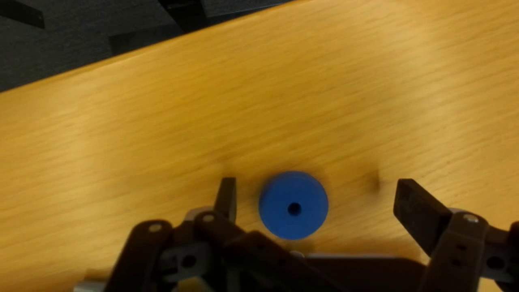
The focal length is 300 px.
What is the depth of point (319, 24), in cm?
15.2
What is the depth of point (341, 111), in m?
0.16
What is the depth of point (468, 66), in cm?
16.3
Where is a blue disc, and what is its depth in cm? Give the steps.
Location: (280, 203)
Endpoints: (258, 205), (328, 205)
Apparent size = 328 − 258 = 70 px
Actual size ≈ 3.8 cm
Depth = focal length × actual size ÷ apparent size = 300 × 3.8 ÷ 70 = 16.3 cm
